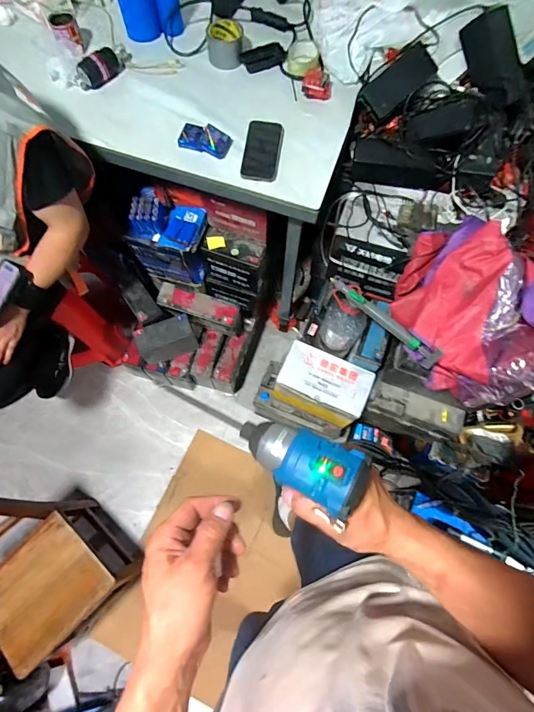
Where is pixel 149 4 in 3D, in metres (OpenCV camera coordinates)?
(-0.294, -0.877, 0.932)

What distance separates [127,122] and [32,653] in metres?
1.318

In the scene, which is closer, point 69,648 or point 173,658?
point 173,658

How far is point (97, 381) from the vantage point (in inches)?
56.49

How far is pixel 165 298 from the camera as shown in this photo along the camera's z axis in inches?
47.20

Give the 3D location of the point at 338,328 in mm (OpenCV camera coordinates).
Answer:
(194, -74, 1009)

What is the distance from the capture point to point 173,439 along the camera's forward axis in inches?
53.14

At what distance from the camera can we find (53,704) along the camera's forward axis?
1.089m

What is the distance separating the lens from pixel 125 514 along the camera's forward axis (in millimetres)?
1318

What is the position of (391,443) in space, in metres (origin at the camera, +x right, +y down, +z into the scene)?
(0.441, 0.311, 1.321)

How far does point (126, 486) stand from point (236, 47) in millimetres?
1370

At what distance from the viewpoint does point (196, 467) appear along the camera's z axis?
136.6 centimetres

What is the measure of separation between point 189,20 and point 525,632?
1.391 metres

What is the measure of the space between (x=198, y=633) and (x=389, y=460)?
3.705 feet

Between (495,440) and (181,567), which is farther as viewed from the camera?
(495,440)

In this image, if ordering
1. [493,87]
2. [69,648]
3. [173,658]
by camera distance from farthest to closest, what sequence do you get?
[69,648], [493,87], [173,658]

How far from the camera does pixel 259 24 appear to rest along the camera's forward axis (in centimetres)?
99.0

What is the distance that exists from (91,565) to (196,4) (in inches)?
60.78

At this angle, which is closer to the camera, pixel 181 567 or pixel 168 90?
pixel 181 567

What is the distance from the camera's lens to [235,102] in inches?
36.19

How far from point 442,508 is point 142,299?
1097mm

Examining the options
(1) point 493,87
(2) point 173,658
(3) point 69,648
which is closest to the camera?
(2) point 173,658

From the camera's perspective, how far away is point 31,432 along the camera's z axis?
4.412 ft
